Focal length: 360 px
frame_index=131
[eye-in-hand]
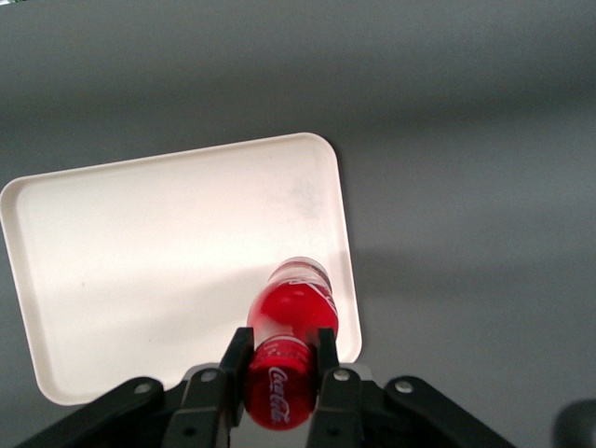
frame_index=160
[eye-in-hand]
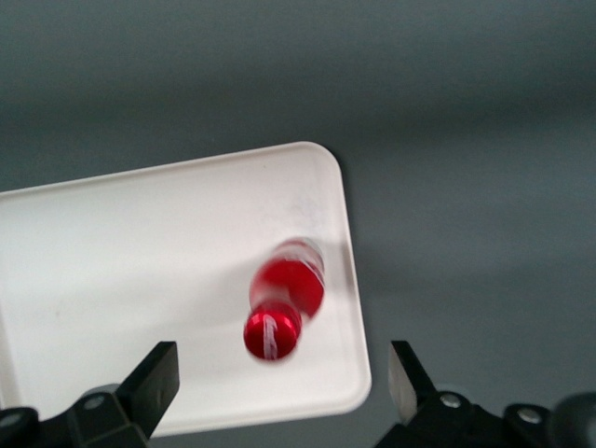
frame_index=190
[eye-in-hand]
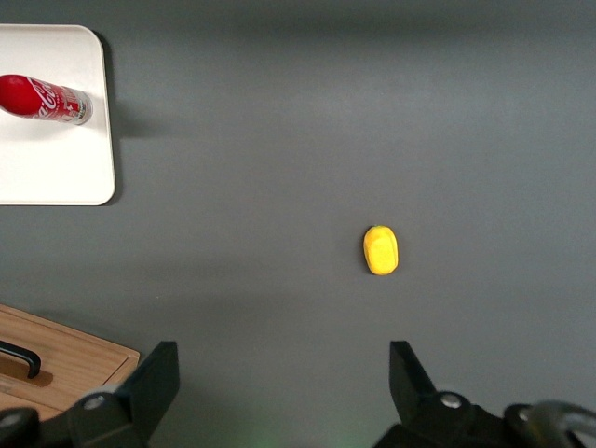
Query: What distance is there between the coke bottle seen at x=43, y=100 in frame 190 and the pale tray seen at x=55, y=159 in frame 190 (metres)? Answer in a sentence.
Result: The estimated distance from the pale tray seen at x=55, y=159 in frame 190 to the coke bottle seen at x=43, y=100 in frame 190 is 0.139 metres.
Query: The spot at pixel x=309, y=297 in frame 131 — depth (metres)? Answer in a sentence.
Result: The spot at pixel x=309, y=297 in frame 131 appears at a camera distance of 0.192 metres.
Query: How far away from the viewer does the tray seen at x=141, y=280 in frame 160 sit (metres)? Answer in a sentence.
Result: The tray seen at x=141, y=280 in frame 160 lies at roughly 0.356 metres from the camera.
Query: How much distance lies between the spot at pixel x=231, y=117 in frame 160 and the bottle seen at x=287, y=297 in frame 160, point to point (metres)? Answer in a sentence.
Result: The spot at pixel x=231, y=117 in frame 160 and the bottle seen at x=287, y=297 in frame 160 are 0.208 metres apart.
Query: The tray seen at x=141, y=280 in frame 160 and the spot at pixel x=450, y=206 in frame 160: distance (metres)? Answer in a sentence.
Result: The 3D distance between the tray seen at x=141, y=280 in frame 160 and the spot at pixel x=450, y=206 in frame 160 comes to 0.312 metres.
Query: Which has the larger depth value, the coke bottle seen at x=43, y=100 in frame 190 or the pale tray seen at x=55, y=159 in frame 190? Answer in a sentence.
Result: Of the coke bottle seen at x=43, y=100 in frame 190 and the pale tray seen at x=55, y=159 in frame 190, the one sitting further away is the pale tray.
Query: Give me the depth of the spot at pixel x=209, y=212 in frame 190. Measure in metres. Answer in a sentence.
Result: The range from the camera to the spot at pixel x=209, y=212 in frame 190 is 0.578 metres.
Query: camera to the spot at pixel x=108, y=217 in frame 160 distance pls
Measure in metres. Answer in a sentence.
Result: The camera sees the spot at pixel x=108, y=217 in frame 160 at a depth of 0.352 metres.
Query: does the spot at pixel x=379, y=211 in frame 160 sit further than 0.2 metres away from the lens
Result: Yes.
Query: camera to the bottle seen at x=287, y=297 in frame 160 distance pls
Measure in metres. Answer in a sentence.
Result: The image puts the bottle seen at x=287, y=297 in frame 160 at a depth of 0.202 metres.
